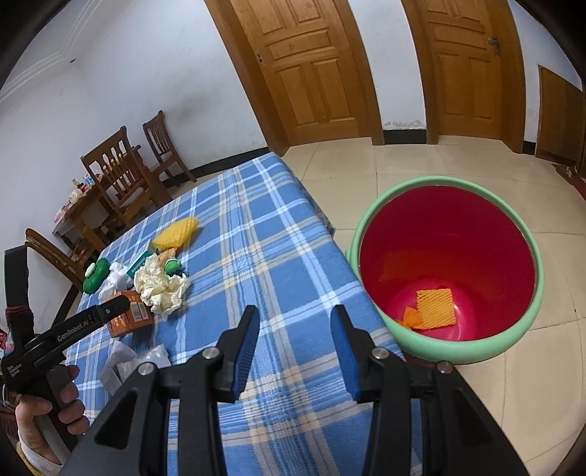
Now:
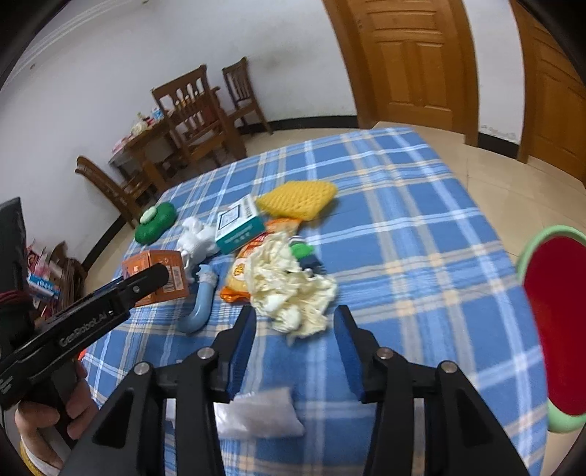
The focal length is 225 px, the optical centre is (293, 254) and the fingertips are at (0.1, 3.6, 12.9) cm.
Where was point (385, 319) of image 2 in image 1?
[216, 293]
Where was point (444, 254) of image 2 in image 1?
[262, 241]
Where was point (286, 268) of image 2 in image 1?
[153, 273]
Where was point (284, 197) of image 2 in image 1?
[166, 235]
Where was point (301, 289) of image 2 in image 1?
[167, 285]
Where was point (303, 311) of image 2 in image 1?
[169, 298]
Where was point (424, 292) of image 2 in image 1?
[243, 269]
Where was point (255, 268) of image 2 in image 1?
[139, 277]
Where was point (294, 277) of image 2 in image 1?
[159, 277]
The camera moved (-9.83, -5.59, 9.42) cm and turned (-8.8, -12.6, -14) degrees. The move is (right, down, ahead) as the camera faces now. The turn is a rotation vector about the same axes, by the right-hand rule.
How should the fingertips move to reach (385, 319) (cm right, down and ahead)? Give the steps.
Match in image 1: (216, 293)
Lens distortion: too large to triangulate
Depth ≈ 14.7 cm
Right of the camera ≈ 6.5 cm
Down from the camera ≈ 4.6 cm
From the fingertips = (right, down, depth) − fingertips = (6.5, 4.6, 14.7) − (0.1, 3.6, 12.9) = (6.4, 1.0, 1.8) cm
Between the fingers? no
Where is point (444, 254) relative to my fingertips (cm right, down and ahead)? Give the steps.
Match in image 1: (262, 241)
Lens distortion: too large to triangulate
Depth ≈ 16.0 cm
Right of the camera ≈ 12.8 cm
Down from the camera ≈ 0.0 cm
From the fingertips = (right, down, depth) − fingertips = (12.8, 0.0, 16.0) − (0.1, 3.6, 12.9) = (12.7, -3.6, 3.1) cm
Between the fingers? no
